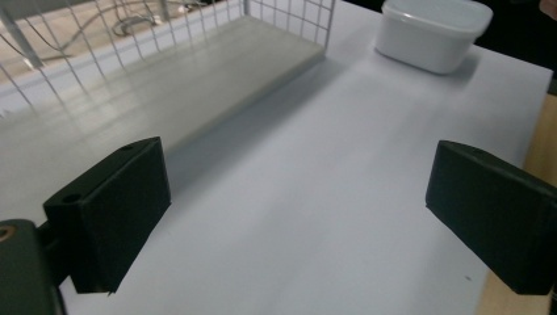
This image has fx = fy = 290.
Operator: I'm trying to figure out if the point at 109,129 or the white tub at pixel 434,29 is closer to the camera. Which? Answer in JSON.
Robot: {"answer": "point at 109,129"}
Operator: Roughly how far is the white tub at pixel 434,29 from the point at 109,129 in the actual scene? I need it in cm. Answer in JSON.
Robot: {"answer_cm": 37.8}
Operator: Of the point at 350,79 and the point at 86,281, which has the smaller depth? Answer in JSON.
Robot: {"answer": "point at 86,281"}
Operator: The point at 384,206 is how far from the camera? I need it in cm. Answer in JSON.
Robot: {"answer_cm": 24.1}
Operator: How far does the camera sit from the point at 482,171? I need it in cm. Answer in JSON.
Robot: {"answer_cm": 6.3}
